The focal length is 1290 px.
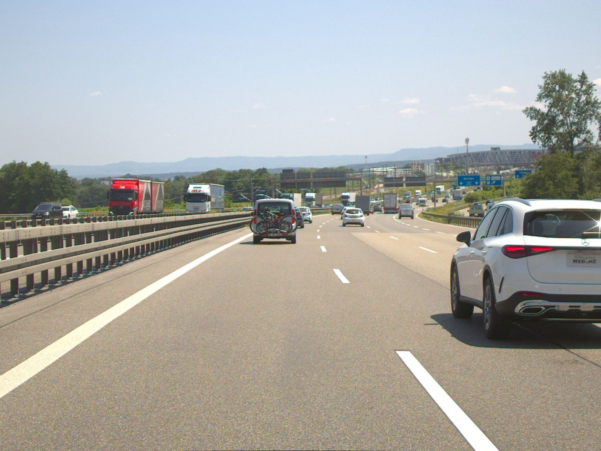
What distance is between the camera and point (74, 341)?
14502mm

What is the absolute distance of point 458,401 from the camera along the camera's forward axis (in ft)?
33.8

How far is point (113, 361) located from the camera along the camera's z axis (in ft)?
42.4

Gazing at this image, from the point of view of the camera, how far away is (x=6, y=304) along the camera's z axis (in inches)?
770

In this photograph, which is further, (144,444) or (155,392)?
(155,392)

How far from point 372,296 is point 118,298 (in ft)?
14.2

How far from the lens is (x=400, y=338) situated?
1496cm

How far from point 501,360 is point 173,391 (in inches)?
153

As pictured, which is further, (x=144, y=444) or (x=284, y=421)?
(x=284, y=421)

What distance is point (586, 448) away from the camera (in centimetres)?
833

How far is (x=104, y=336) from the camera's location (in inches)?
594

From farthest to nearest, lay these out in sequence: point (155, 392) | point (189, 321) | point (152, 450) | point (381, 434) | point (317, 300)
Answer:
point (317, 300)
point (189, 321)
point (155, 392)
point (381, 434)
point (152, 450)

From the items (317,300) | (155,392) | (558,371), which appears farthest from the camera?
(317,300)

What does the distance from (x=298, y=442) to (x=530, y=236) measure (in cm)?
561

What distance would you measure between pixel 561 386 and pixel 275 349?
143 inches

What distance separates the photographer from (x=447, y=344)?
14.6 meters

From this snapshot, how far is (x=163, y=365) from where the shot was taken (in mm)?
12440

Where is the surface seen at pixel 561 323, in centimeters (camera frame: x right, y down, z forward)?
(259, 96, 1279)

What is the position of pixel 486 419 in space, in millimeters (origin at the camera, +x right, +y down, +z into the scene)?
(1371, 1418, 9527)

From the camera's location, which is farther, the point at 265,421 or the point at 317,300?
the point at 317,300

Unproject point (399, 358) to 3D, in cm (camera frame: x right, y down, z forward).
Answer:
(100, 134, 1309)

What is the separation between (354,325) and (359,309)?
262 cm

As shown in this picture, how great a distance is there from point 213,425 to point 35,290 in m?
14.0
